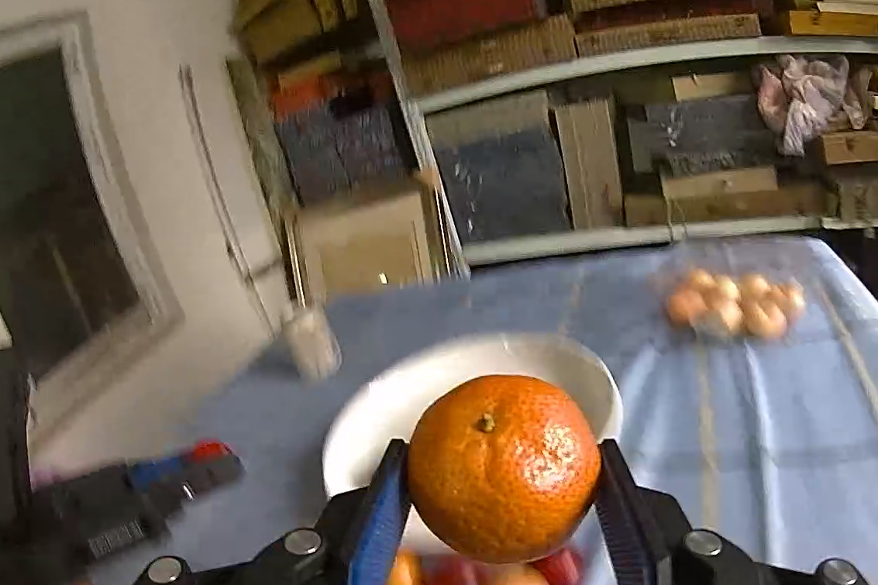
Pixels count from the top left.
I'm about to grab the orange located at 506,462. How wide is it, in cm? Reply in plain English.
Edge to edge, the orange located at 506,462 spans 4.4 centimetres.
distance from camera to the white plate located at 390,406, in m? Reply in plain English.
The white plate located at 390,406 has a depth from the camera of 0.468 metres.
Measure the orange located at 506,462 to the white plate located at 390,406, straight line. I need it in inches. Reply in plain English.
Taking depth into account, the orange located at 506,462 and the white plate located at 390,406 are 15.3 inches apart.
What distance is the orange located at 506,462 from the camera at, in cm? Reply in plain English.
The distance from the camera to the orange located at 506,462 is 9.8 centimetres.
